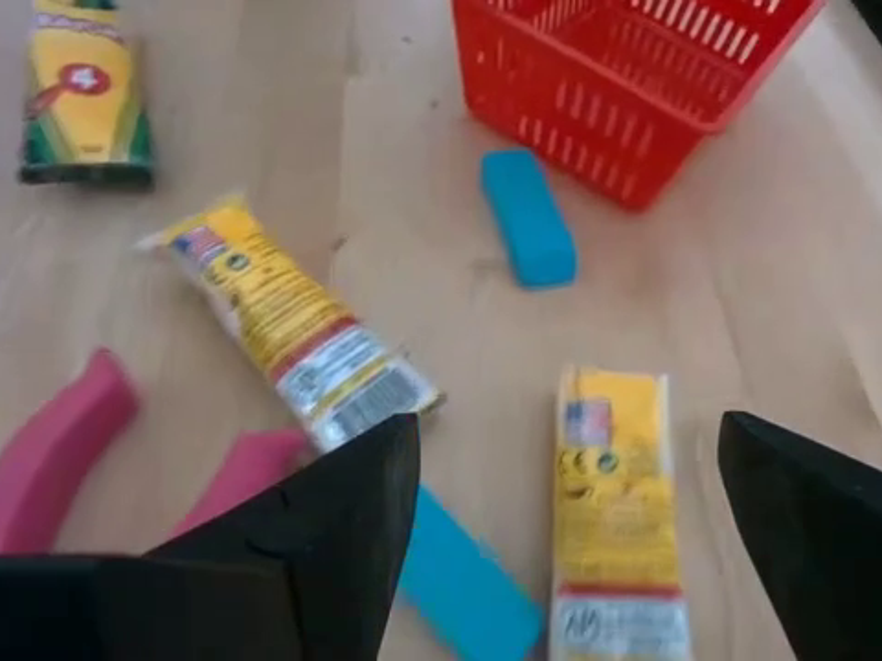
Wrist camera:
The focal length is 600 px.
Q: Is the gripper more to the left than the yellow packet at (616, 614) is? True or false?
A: true
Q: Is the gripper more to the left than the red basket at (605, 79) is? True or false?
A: true
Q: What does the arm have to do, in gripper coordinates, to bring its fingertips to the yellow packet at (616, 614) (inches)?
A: Go 0.6 in right, 2.2 in down and 0.5 in forward.
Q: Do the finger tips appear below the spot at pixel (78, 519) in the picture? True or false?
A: False.
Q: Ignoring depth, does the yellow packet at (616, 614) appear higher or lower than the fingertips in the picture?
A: The yellow packet at (616, 614) is lower in the picture.
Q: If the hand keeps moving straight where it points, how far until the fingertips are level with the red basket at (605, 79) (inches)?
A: The red basket at (605, 79) is 4.5 in ahead.
